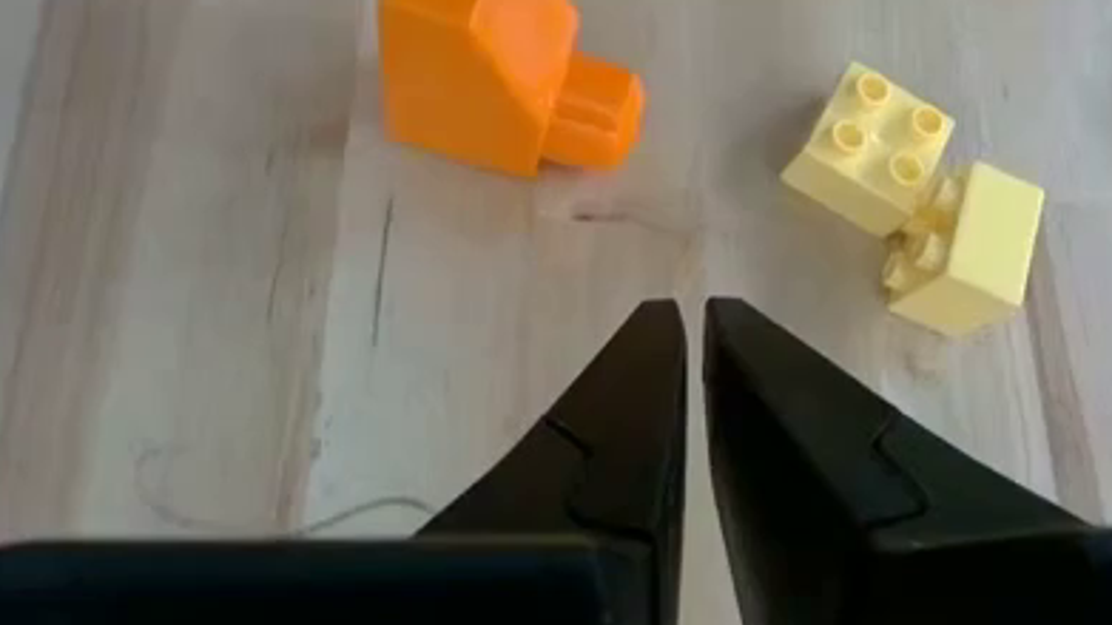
width of the pale yellow block near x=865, y=166:
30 mm
the orange block near x=499, y=100 distance to camera:
199 mm
the pale yellow block near x=865, y=166 depth (from camera):
229 mm
